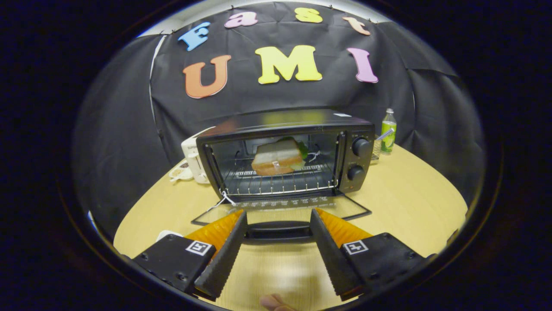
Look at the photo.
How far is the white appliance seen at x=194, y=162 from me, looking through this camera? Depth: 33.6 centimeters.
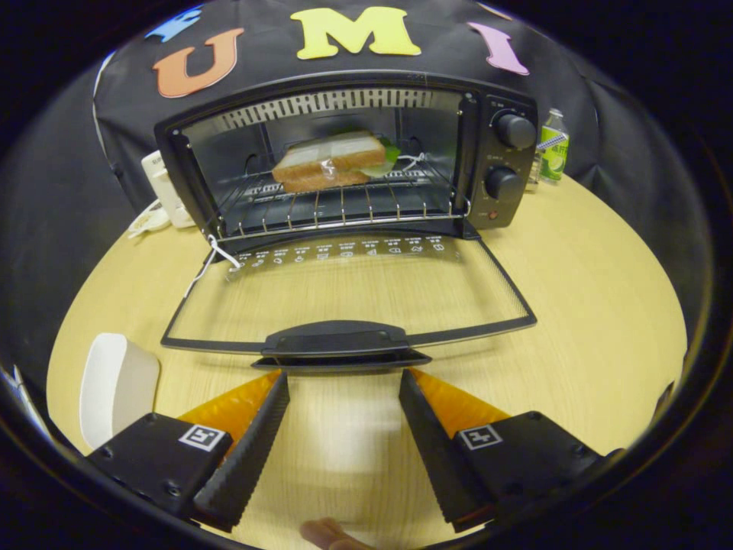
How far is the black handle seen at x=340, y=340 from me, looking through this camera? Depth: 13.3 centimeters.
